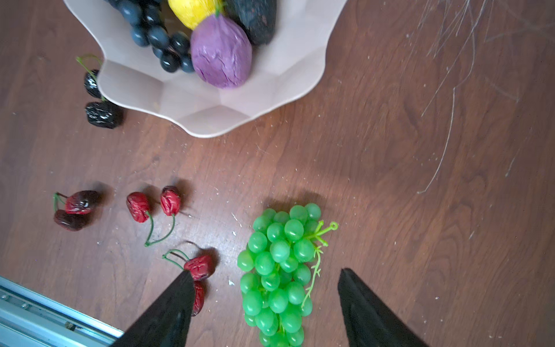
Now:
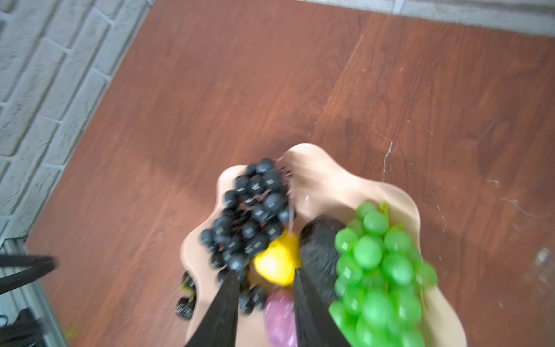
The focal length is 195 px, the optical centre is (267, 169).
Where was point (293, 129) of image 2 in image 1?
out of view
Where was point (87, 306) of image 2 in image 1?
out of view
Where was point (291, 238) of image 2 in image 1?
out of view
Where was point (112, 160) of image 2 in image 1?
out of view
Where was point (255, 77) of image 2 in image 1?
out of view
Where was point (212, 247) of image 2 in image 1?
out of view
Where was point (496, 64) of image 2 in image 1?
out of view
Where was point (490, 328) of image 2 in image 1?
[377, 23]
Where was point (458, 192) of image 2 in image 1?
out of view
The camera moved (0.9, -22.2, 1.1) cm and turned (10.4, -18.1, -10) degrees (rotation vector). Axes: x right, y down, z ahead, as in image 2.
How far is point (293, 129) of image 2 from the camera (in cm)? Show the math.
In image 1: out of view, so can't triangulate
Estimated depth ≈ 28.5 cm
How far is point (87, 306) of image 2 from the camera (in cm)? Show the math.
In image 1: out of view, so can't triangulate
Estimated depth ≈ 36.7 cm
